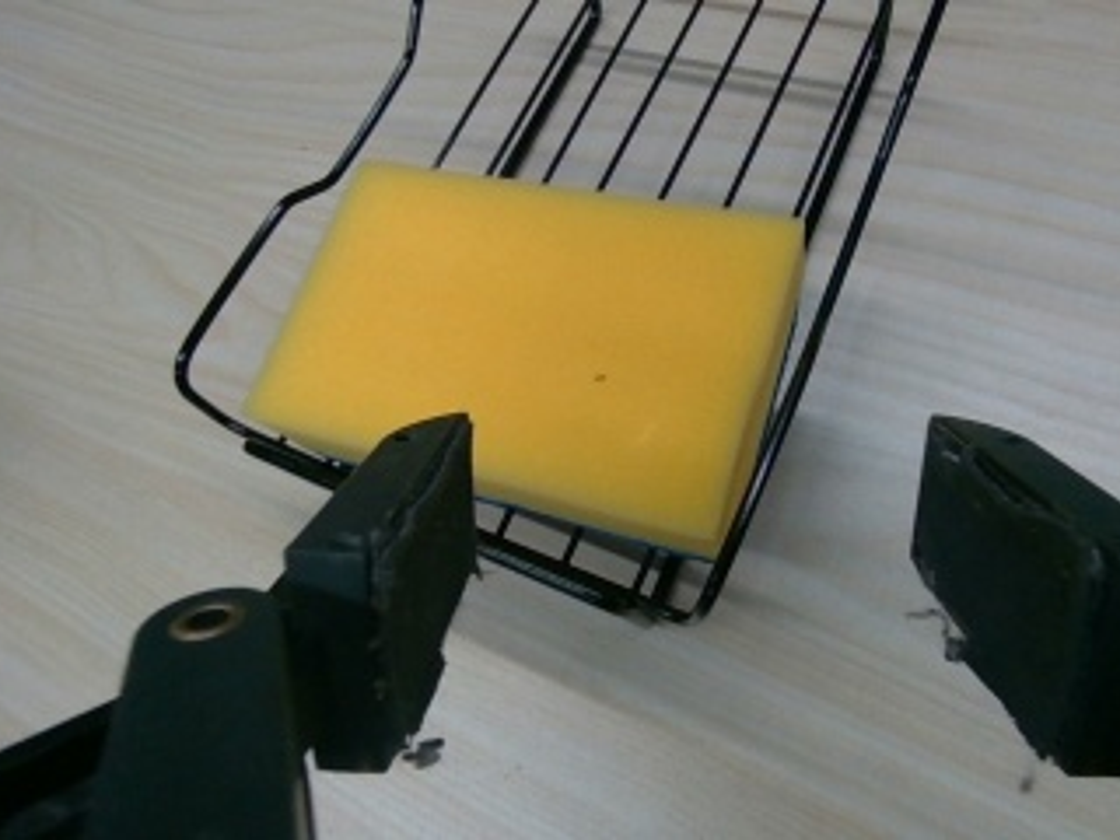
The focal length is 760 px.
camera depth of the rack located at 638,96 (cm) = 26.7
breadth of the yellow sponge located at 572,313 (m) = 0.072
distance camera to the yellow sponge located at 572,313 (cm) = 16.4
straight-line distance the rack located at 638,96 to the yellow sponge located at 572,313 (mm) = 139
